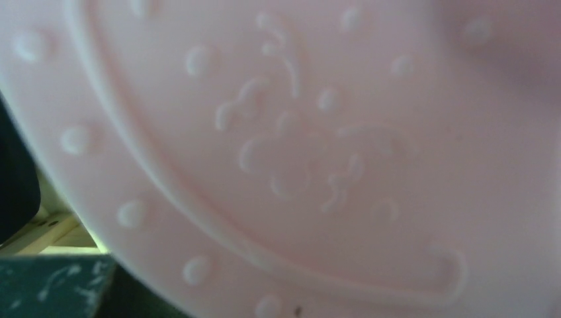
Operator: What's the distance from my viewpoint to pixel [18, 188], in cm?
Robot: Depth: 33.4 centimeters.
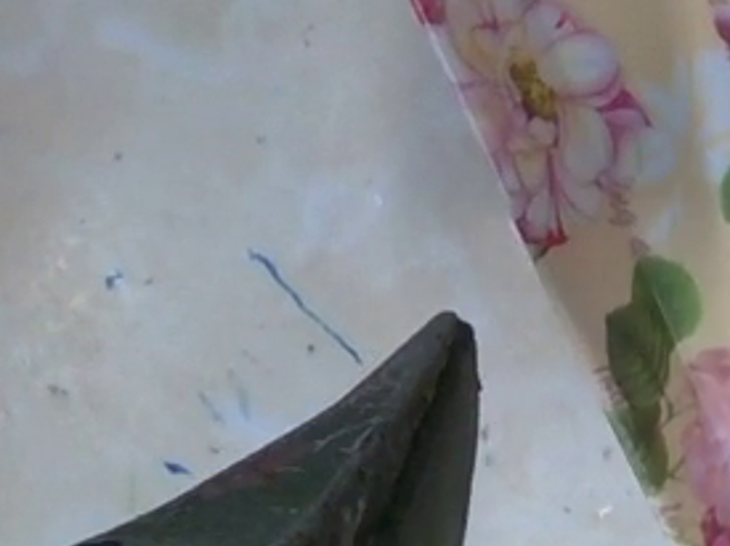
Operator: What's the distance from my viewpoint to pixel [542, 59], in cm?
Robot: Depth: 15.7 centimeters.
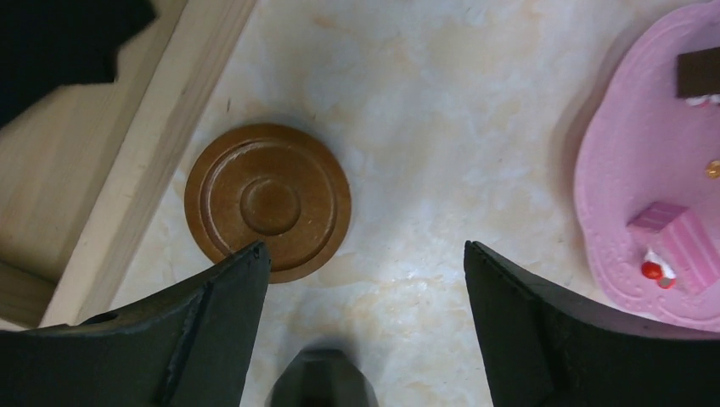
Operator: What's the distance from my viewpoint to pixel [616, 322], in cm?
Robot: Depth: 7.1 centimeters.
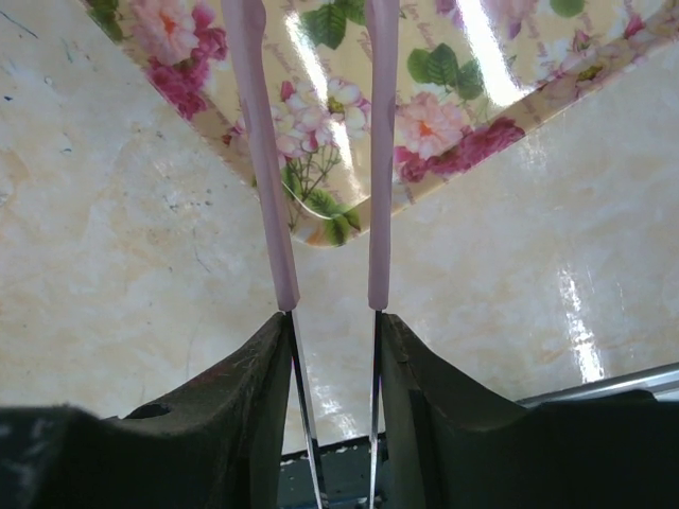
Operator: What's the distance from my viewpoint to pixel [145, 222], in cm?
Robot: Depth: 26.6 centimeters.
